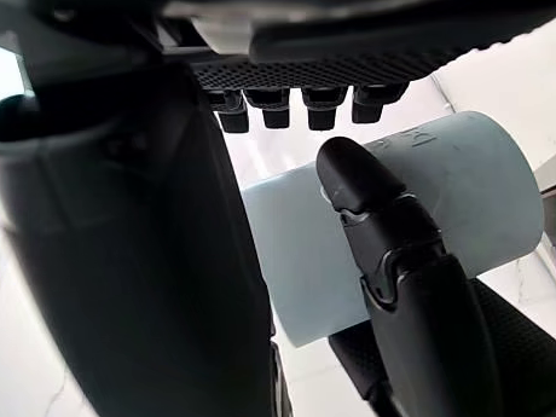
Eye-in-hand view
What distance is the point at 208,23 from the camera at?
54 mm.
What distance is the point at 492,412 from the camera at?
106 mm.
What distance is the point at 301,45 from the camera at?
57 mm.
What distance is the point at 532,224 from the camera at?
146 mm.
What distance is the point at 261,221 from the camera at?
142 mm.
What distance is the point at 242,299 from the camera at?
68 mm.
